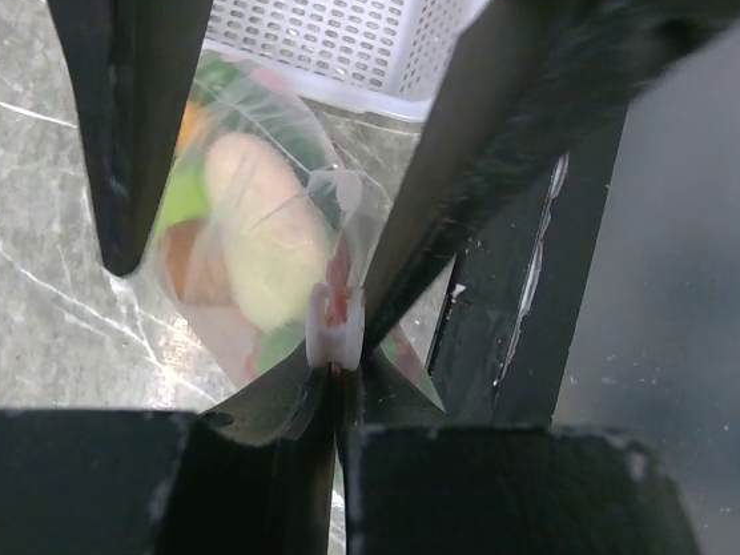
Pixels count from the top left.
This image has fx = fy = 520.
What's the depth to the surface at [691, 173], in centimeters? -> 49.8
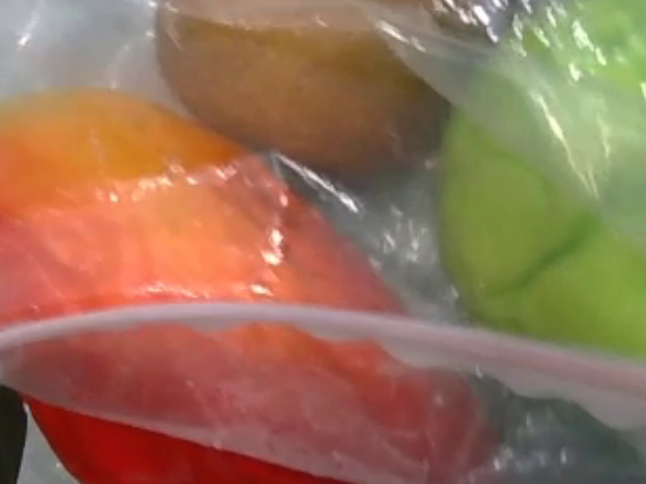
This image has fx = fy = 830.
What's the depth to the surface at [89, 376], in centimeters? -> 11.9
